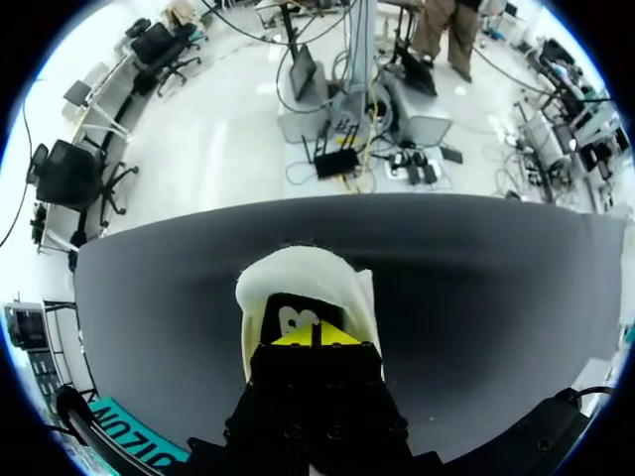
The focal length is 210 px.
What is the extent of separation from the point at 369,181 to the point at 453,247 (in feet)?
2.446

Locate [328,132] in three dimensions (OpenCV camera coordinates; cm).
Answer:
(4.2, -51.1, 86.1)

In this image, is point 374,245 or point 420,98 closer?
point 374,245

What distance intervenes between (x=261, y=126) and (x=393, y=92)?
0.793 meters

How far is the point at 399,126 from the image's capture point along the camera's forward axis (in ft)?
2.659

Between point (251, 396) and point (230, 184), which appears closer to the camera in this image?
point (251, 396)

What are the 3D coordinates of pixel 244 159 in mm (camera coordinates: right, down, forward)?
(-431, -489, 1082)

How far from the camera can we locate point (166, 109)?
1.331 meters

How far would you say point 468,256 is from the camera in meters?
0.174

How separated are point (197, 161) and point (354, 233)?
1.364 m

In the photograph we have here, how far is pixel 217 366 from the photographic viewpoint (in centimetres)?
18.3

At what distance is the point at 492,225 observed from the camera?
6.90 inches

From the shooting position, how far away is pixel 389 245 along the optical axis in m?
0.186

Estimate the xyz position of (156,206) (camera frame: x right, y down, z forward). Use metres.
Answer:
(-1.140, -0.261, 1.121)

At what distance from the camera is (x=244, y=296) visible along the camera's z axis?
0.111 m

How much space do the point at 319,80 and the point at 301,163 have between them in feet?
1.395

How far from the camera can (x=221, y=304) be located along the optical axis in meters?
0.194

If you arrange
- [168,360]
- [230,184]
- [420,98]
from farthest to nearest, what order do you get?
[230,184]
[420,98]
[168,360]

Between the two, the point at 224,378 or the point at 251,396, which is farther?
the point at 224,378

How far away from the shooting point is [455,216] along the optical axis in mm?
183

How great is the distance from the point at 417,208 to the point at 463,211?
5.7 cm

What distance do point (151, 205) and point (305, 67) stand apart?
1.332m

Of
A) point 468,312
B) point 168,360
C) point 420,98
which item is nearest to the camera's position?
point 468,312
